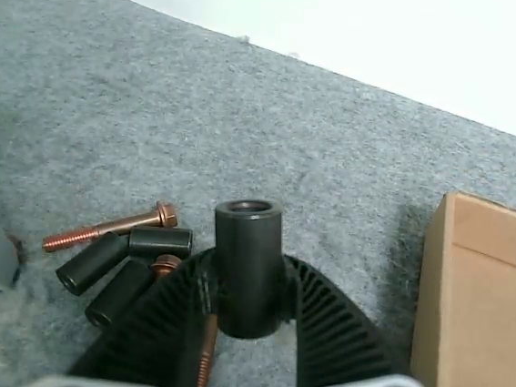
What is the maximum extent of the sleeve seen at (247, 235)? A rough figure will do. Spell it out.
forty millimetres
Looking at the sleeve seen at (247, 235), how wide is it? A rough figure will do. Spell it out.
nineteen millimetres
